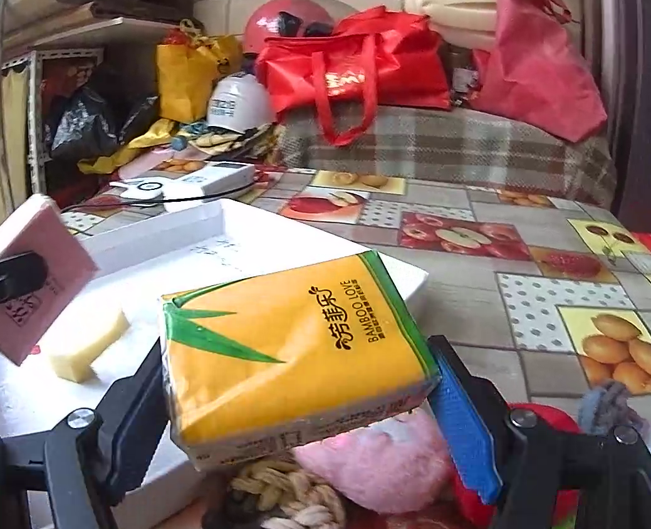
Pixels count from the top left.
Input: Less than 440 millimeters from the camera: is that where the spot at pixel [567, 196] is? Answer in JSON.
Output: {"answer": false}
Input: I want to know how far the spot at pixel [567, 196] is from the spot at pixel [133, 106]. (in mm) A rough figure will do. Answer in JSON.
Output: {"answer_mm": 1120}
Input: Can you see whether the spot at pixel [106, 123] or the spot at pixel [392, 403] is farther from the camera? Answer in JSON.
Output: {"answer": "spot at pixel [106, 123]"}
Input: Please tell me the depth of the spot at pixel [175, 336] as seen from the camera. (in mm) A rough figure will do. Answer in JSON.
Output: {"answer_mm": 99}
